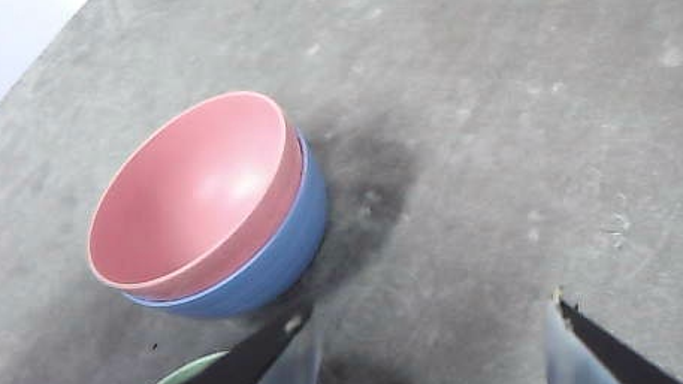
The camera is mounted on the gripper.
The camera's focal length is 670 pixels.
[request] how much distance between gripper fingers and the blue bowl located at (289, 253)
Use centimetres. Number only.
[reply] 27.2
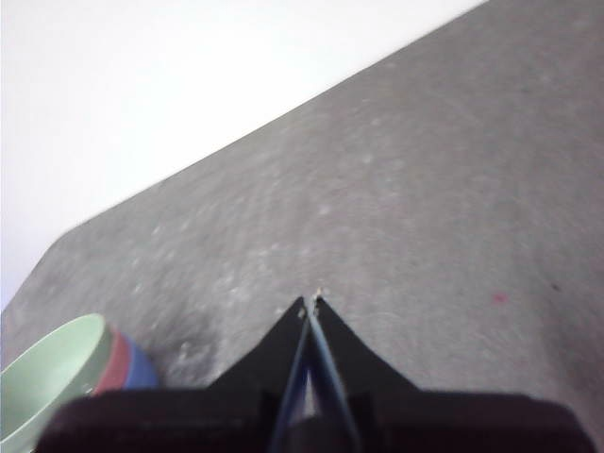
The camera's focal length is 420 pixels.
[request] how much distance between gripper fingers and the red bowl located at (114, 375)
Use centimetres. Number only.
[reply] 29.8
